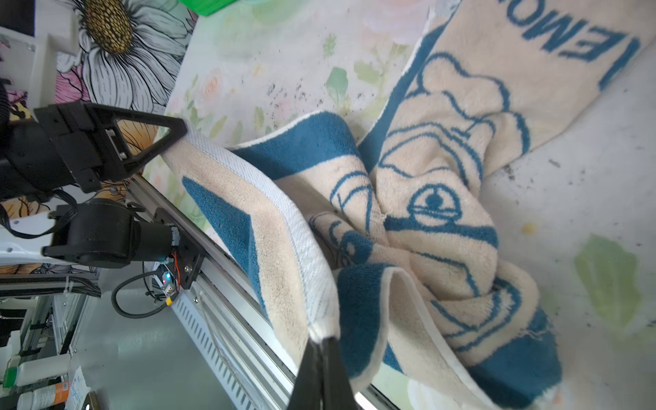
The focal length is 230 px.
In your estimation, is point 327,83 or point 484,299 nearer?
point 484,299

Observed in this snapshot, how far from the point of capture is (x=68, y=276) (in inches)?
22.47

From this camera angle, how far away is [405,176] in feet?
0.618

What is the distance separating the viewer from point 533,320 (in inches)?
5.24

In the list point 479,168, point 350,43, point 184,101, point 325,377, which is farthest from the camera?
point 184,101

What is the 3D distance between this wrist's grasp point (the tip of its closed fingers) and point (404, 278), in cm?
6.4

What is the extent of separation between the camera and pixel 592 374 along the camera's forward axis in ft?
0.471

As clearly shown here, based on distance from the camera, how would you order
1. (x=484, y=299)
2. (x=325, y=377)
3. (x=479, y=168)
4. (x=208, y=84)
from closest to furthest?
(x=325, y=377) → (x=484, y=299) → (x=479, y=168) → (x=208, y=84)

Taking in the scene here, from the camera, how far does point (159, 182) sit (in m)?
0.515

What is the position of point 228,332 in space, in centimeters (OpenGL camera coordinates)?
(-12.9, -15.0, -31.8)

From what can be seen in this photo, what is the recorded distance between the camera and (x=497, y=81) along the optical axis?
0.168m

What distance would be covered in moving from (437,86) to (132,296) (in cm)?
63.8

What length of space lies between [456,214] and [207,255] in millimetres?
365

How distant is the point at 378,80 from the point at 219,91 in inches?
12.86

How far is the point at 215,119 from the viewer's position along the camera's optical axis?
431mm

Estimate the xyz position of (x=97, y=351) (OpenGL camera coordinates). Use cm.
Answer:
(-53.2, -29.7, -54.2)

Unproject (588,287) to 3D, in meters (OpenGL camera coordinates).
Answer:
(0.176, -0.043, -0.150)

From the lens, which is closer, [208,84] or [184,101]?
[208,84]

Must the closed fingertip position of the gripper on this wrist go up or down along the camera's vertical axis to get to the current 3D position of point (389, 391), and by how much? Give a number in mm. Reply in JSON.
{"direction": "down", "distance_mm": 94}

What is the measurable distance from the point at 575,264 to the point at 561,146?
0.080 metres

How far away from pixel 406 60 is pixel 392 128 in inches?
4.00

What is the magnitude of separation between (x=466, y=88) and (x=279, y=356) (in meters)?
0.307

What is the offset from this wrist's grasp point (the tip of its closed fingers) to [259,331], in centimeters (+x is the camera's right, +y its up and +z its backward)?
(-7.9, -8.7, -19.8)

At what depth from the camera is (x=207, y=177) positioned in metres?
0.254

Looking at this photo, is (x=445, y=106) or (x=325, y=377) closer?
(x=325, y=377)

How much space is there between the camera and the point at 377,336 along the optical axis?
11.5 cm

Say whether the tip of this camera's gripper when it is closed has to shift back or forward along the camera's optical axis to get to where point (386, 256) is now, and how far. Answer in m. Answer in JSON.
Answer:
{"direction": "forward", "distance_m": 0.073}
